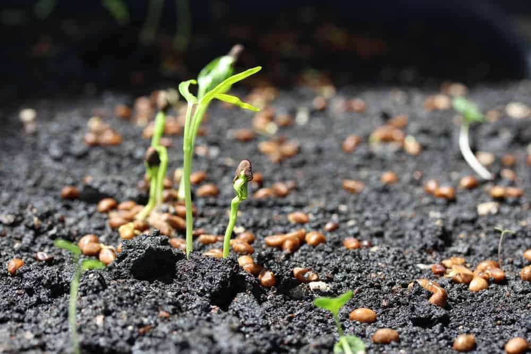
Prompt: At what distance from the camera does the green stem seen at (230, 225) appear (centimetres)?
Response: 25.8 centimetres

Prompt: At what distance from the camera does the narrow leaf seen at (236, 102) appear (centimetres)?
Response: 24.6 centimetres

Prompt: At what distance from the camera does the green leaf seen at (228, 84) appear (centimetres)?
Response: 24.2 centimetres

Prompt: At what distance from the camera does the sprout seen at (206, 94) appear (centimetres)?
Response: 24.5 centimetres

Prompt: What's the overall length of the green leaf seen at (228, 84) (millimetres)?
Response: 18 millimetres

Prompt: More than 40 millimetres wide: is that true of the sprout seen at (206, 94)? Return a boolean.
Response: false

